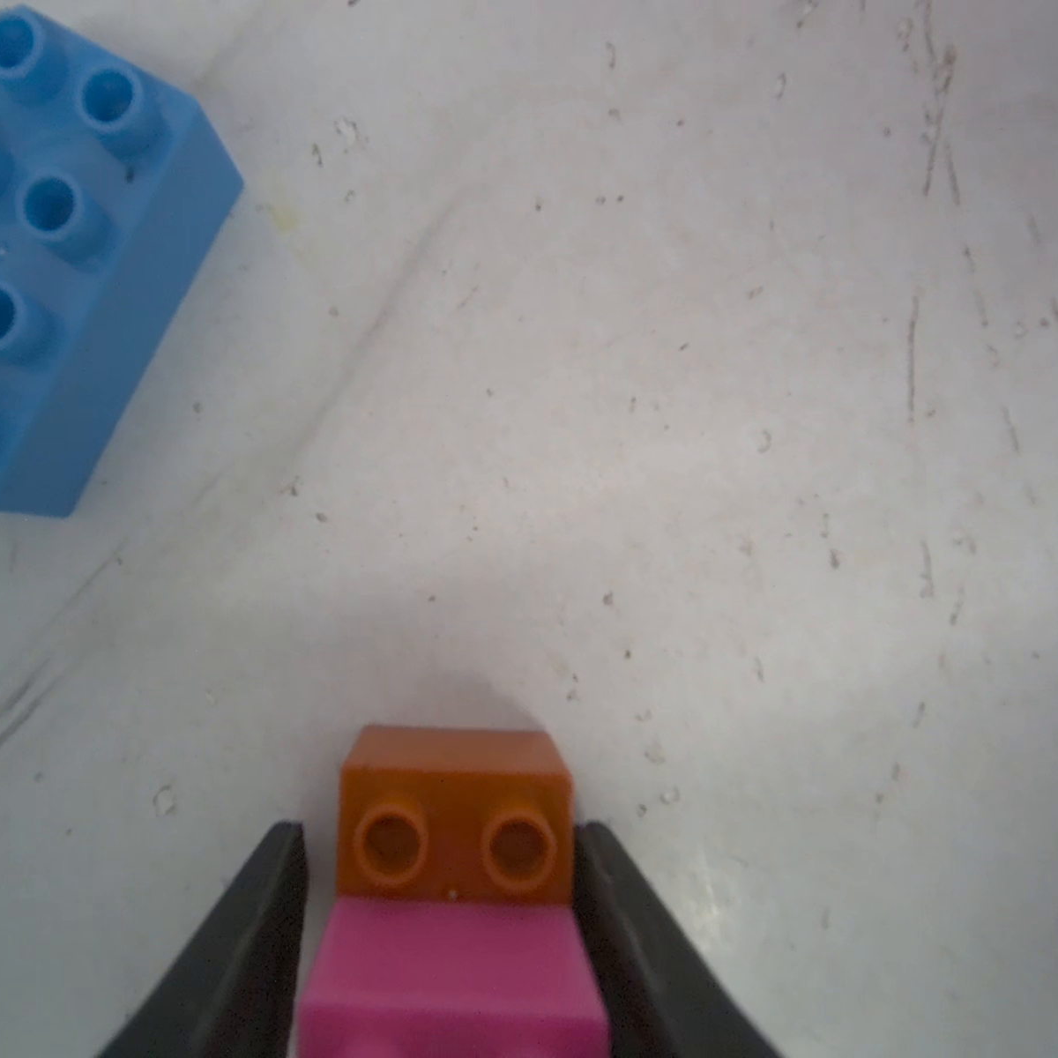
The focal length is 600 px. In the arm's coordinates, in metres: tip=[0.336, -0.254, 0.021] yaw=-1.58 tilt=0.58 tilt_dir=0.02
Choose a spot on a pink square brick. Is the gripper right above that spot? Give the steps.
Pink square brick: pixel (433, 979)
Spot straight below the gripper: (448, 857)
Error right in the image: about -0.001 m
Error up in the image: about 0.000 m
Image right, in the arm's axes = (cos(yaw), sin(yaw)) = (cos(-1.58), sin(-1.58)) = (-0.009, -1.000)
Image up, in the arm's axes = (-sin(yaw), cos(yaw)) = (1.000, -0.009)
Move = error right * image right + error up * image up = -0.001 * (-0.009, -1.000) + 0.000 * (1.000, -0.009) = (0.000, 0.001) m
Goal = tip + move = (0.336, -0.254) + (0.000, 0.001) = (0.336, -0.253) m
Distance to move = sqrt(0.000^2 + 0.001^2) = 0.001 m
Lined up (within 0.02 m)? 0.001 < 0.02, so yes
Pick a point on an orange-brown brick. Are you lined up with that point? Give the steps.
Orange-brown brick: pixel (456, 802)
Spot straight below the gripper: (448, 857)
Error right in the image: about 0.002 m
Error up in the image: about 0.014 m
Image right, in the arm's axes = (cos(yaw), sin(yaw)) = (cos(-1.58), sin(-1.58)) = (-0.009, -1.000)
Image up, in the arm's axes = (-sin(yaw), cos(yaw)) = (1.000, -0.009)
Move = error right * image right + error up * image up = 0.002 * (-0.009, -1.000) + 0.014 * (1.000, -0.009) = (0.014, -0.002) m
Goal = tip + move = (0.336, -0.254) + (0.014, -0.002) = (0.350, -0.256) m
Distance to move = sqrt(0.014^2 + (-0.002)^2) = 0.014 m
Lined up (within 0.02 m)? 0.014 < 0.02, so yes
